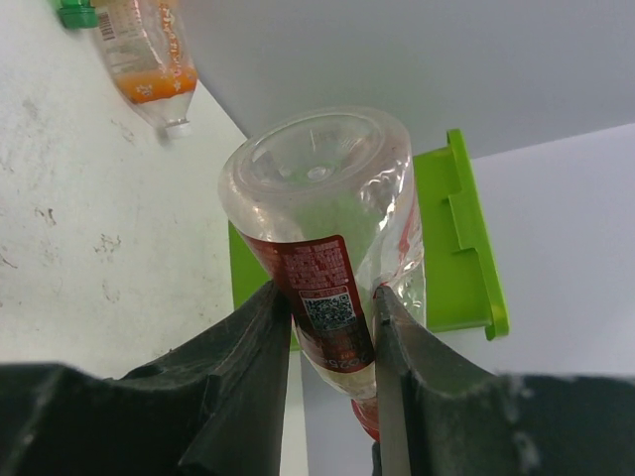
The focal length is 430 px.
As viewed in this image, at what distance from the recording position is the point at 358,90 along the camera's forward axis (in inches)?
29.94

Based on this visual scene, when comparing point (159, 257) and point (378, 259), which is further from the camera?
point (159, 257)

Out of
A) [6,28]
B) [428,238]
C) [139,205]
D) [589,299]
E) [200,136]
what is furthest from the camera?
[589,299]

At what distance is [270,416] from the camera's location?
0.116 metres

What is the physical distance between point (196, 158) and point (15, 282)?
34.4cm

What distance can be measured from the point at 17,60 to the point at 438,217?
1.561 feet

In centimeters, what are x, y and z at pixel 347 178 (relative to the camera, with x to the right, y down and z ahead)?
(0.7, -1.4, 10.3)

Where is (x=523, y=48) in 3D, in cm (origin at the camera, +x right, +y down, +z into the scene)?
(34.1, -31.5, 68.9)

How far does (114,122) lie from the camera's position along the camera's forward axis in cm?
48.9

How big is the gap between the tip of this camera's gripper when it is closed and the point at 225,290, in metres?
0.516

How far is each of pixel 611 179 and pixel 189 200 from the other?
2.758 ft

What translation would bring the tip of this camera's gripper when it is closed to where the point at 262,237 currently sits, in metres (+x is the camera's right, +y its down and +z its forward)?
(-0.018, -0.019, -0.040)

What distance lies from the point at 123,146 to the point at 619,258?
2.914 feet

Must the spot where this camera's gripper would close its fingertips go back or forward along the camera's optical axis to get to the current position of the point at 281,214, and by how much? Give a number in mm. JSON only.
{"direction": "back", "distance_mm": 45}

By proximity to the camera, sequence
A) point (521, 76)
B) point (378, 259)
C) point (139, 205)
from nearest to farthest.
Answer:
point (378, 259)
point (139, 205)
point (521, 76)

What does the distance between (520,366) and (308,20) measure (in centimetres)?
71.5

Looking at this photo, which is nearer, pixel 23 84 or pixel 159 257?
pixel 23 84

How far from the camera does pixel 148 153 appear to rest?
1.763 ft

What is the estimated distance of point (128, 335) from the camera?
17.34 inches

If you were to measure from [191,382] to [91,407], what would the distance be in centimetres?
2.4

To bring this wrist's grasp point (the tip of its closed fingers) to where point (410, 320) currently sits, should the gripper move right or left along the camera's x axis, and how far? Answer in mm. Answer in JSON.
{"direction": "right", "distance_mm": 18}

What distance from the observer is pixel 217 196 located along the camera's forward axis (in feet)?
2.240

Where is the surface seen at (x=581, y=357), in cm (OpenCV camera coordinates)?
(50.0, 22.6, 77.3)

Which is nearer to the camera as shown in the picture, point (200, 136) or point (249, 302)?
point (249, 302)

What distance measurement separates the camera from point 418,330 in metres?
0.097

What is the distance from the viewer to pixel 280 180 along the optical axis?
4.34 inches

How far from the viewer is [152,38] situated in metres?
0.484
